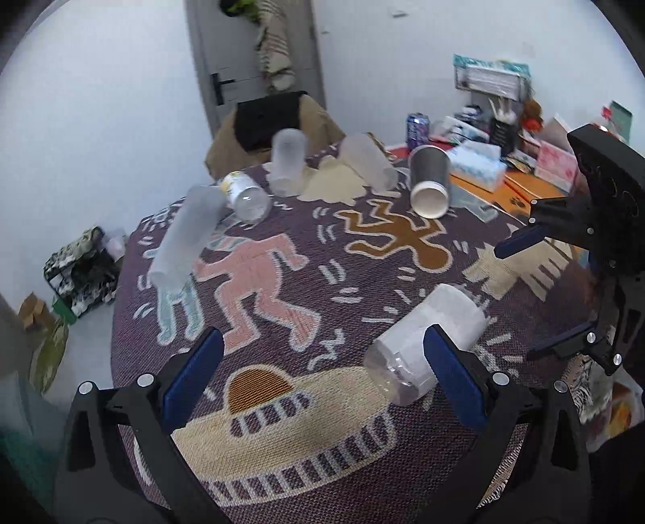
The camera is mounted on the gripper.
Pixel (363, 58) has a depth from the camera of 109.9 cm.
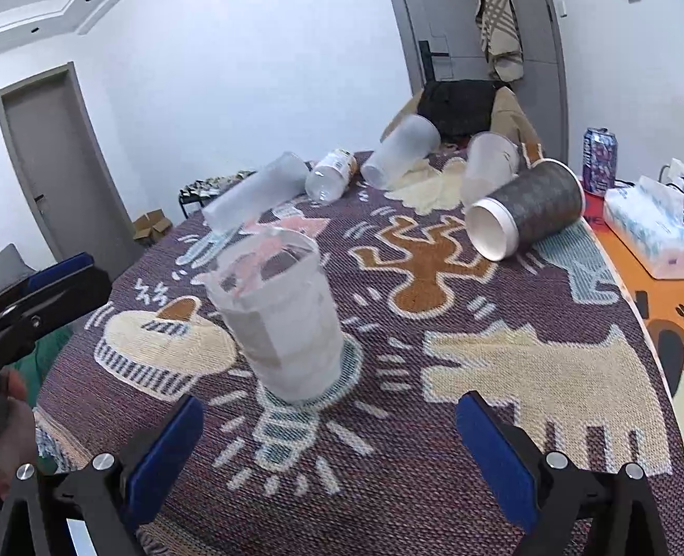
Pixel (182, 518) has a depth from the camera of 14.2 cm.
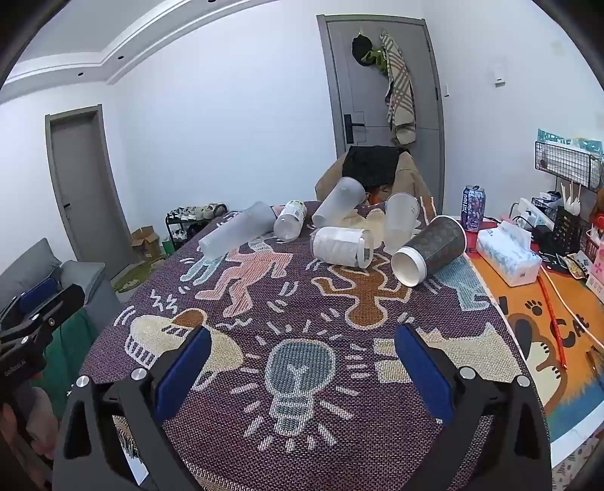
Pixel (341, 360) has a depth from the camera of 24.4 cm.
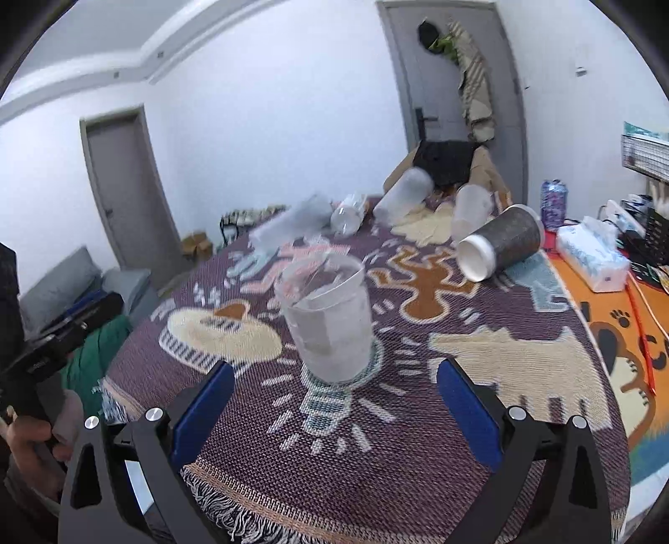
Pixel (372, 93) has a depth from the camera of 139.1 cm.
